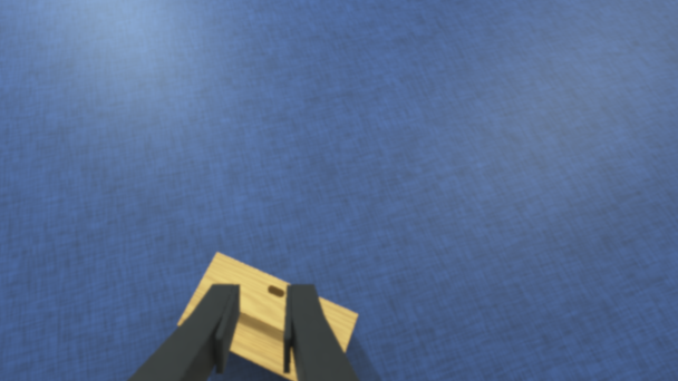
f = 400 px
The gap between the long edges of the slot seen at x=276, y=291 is 5 mm.
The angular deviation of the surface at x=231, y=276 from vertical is 90°.
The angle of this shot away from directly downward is 26°.
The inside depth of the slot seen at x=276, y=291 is 8 mm.
